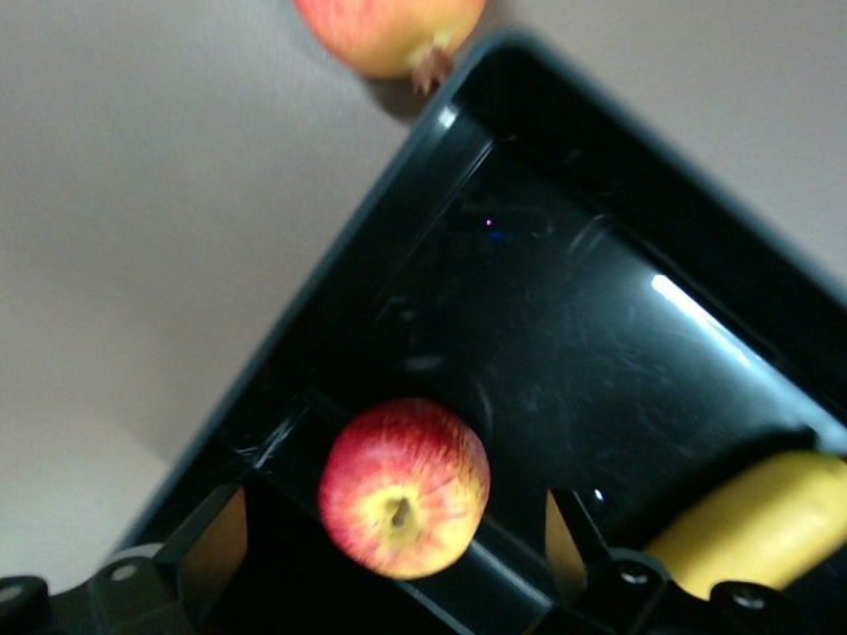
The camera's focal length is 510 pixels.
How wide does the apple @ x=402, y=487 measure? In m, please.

I'd put it at 0.067 m.

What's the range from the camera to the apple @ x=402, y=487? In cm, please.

Roughly 20.0 cm.

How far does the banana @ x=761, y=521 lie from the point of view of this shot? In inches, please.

8.5 in.

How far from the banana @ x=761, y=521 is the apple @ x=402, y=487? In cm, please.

They're about 15.3 cm apart.

